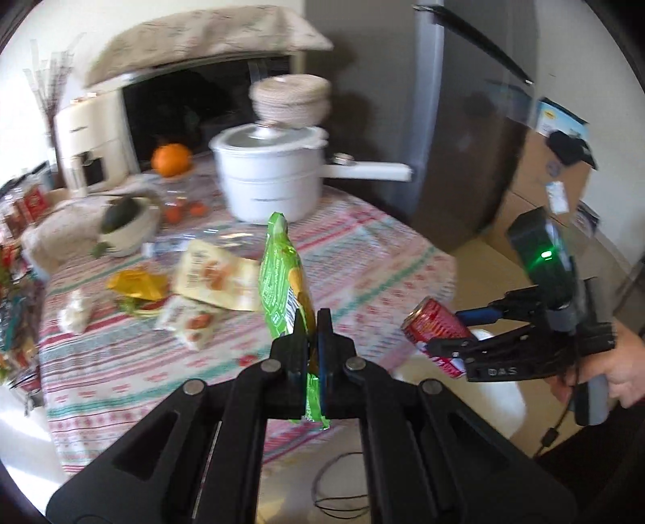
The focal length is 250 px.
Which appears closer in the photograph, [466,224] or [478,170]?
[478,170]

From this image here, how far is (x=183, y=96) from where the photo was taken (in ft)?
1.409

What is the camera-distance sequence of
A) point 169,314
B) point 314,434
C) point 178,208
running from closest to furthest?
point 314,434, point 169,314, point 178,208

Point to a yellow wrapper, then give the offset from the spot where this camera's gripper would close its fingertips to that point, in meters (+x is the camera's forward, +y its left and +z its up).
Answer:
[137,282], offset (0.205, 0.288, -0.012)

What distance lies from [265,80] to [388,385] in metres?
0.589

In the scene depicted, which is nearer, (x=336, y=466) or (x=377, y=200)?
(x=336, y=466)

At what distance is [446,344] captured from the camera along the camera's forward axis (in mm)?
172

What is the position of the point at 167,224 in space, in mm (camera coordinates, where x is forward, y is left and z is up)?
(524, 347, 72)

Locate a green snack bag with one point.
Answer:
(282, 274)

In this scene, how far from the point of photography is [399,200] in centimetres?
61.5

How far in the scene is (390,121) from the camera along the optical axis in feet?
1.750

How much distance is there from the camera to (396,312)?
0.358 meters

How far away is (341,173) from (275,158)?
17.3 centimetres

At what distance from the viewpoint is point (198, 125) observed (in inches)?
19.50

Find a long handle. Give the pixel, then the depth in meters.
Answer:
(376, 171), 0.517 meters

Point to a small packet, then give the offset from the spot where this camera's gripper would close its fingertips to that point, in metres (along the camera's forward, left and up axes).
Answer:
[190, 323], offset (0.187, 0.175, -0.064)

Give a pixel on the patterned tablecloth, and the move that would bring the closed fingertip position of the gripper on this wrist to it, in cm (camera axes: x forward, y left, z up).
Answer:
(363, 258), offset (31.6, -9.4, 2.7)

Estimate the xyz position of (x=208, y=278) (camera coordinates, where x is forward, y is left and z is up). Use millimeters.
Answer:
(367, 163, -38)

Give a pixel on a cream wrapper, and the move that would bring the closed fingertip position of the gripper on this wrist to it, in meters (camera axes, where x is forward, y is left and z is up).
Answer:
[214,274], offset (0.242, 0.155, 0.003)

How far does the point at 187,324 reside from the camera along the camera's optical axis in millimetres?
316

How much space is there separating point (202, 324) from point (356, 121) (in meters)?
0.652

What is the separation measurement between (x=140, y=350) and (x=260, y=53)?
66.4cm

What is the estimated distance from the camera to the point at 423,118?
0.444m
